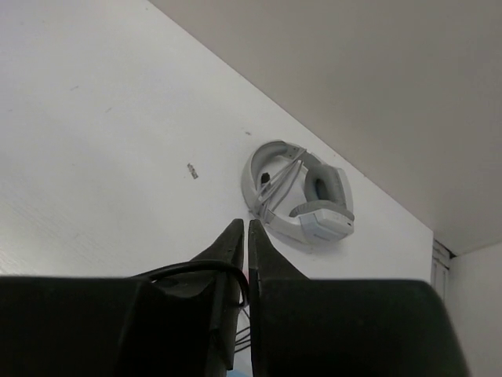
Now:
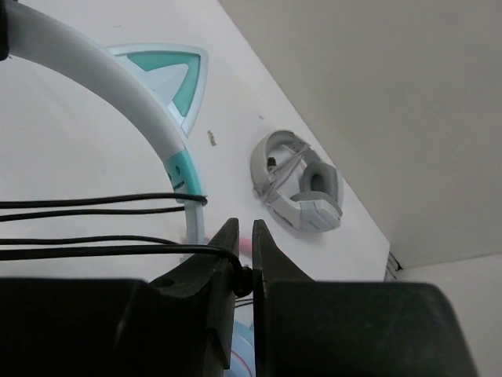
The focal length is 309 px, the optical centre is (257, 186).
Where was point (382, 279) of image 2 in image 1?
[428, 272]
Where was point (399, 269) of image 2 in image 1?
[452, 256]
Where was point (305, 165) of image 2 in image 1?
[306, 170]
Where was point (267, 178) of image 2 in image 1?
[258, 199]
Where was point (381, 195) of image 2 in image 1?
[406, 181]
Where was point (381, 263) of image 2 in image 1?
[425, 255]
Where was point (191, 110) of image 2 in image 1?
moved
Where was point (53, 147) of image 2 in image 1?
[20, 226]
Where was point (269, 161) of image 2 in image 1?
[262, 178]
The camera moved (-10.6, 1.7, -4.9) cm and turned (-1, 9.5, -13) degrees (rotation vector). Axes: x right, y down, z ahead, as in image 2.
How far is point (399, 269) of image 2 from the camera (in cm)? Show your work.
Same point in image 1: (452, 256)
Lens distortion: small
Corrected for the turn = (452, 256) rotated by (1, -9.5, 13) degrees = (369, 278)
Shift in x = 369 - 399 = -30 px
Pixels from centre = 369 - 257 = 112 px
Depth = (focal length · move right - pixels from centre · move ahead) / shift = (309 · (-10.6) - 112 · (-4.9)) / (-30) = (-3275.4 - (-548.8)) / (-30) = -2726.6 / (-30) = 90.9 cm
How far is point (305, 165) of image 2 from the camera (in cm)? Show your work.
Same point in image 1: (306, 170)
Lens distortion: small
Corrected for the turn = (306, 170) rotated by (1, -9.5, 13) degrees = (258, 170)
Shift in x = 258 - 305 = -47 px
Pixels from centre = 258 - 257 = 1 px
Depth = (focal length · move right - pixels from centre · move ahead) / shift = (309 · (-10.6) - 1 · (-4.9)) / (-47) = (-3275.4 - (-4.9)) / (-47) = -3270.5 / (-47) = 69.6 cm
